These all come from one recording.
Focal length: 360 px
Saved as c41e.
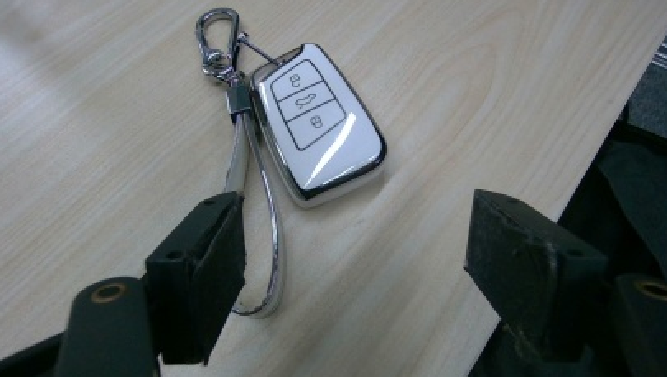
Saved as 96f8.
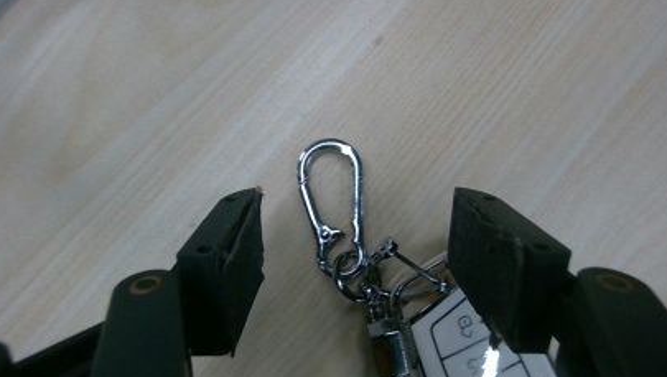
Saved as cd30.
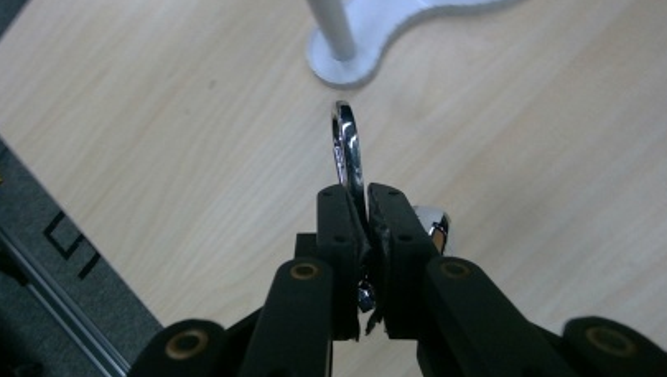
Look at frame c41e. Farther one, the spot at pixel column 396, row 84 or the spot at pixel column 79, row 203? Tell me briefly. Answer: The spot at pixel column 396, row 84 sits farther back.
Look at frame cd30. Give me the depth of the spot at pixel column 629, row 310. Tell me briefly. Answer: Close to 257 millimeters.
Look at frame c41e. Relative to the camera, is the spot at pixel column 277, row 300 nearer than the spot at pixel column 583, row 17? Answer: yes
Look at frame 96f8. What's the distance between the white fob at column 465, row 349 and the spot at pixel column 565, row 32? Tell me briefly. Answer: I get 117 millimeters.
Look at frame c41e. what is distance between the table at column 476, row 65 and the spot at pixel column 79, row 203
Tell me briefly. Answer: Just about 178 millimeters.
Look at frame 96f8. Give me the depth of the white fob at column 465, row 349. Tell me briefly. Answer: About 105 millimeters from the camera.
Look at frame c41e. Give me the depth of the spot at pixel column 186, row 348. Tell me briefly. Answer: The depth is 67 millimeters.
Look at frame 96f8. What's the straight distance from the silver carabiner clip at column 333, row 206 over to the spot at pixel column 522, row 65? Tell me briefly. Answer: Straight line: 85 millimeters.
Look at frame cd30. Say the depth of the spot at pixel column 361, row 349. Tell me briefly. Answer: The depth is 283 millimeters.
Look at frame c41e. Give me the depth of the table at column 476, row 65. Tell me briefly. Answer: It's about 164 millimeters away.
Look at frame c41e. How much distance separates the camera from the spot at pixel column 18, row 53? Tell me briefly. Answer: It's 168 millimeters away.
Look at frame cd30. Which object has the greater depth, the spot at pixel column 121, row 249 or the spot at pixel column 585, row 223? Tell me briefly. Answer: The spot at pixel column 121, row 249 is more distant.
